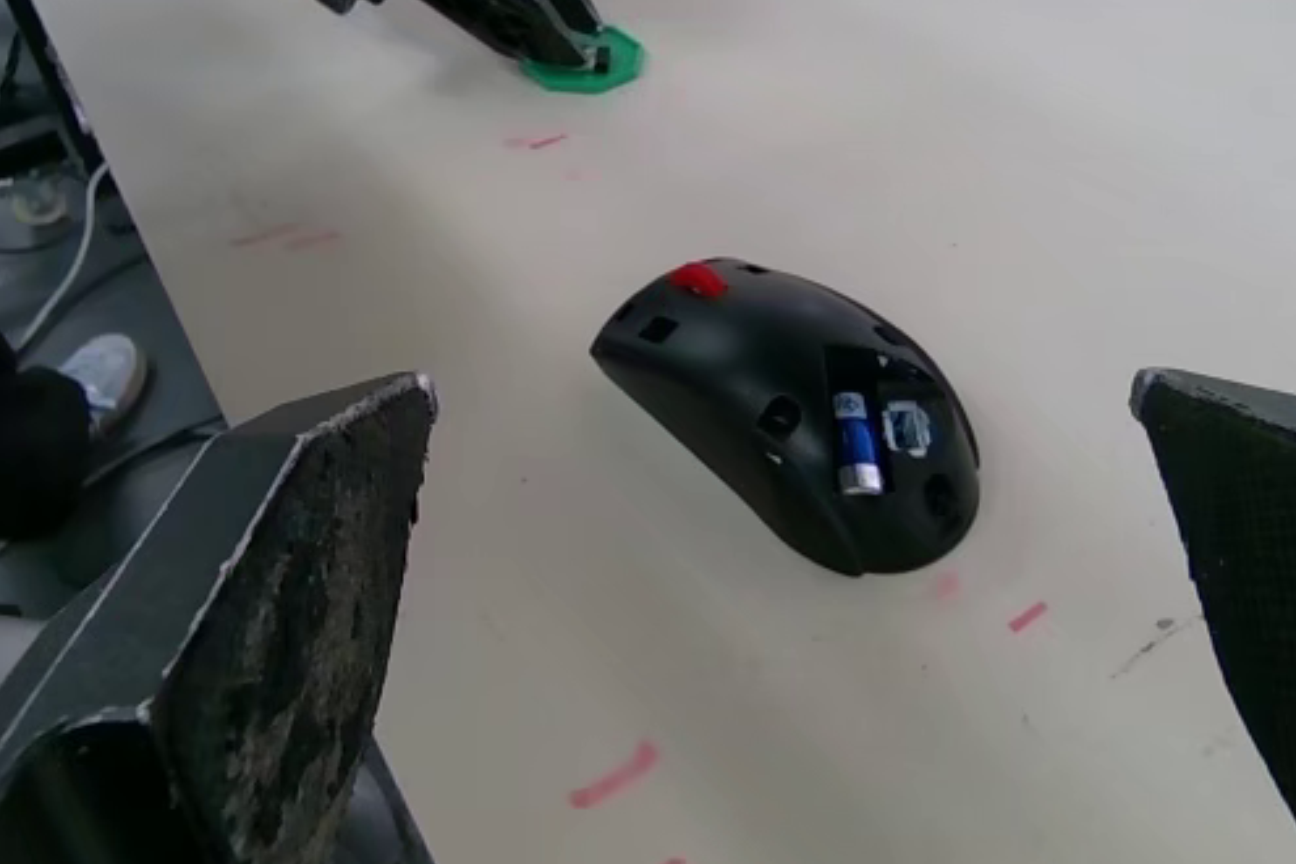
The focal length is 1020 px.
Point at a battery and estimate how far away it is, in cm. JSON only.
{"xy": [857, 446], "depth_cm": 22.4}
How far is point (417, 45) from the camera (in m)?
0.405
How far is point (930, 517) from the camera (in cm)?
22.4
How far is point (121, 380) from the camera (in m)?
1.175
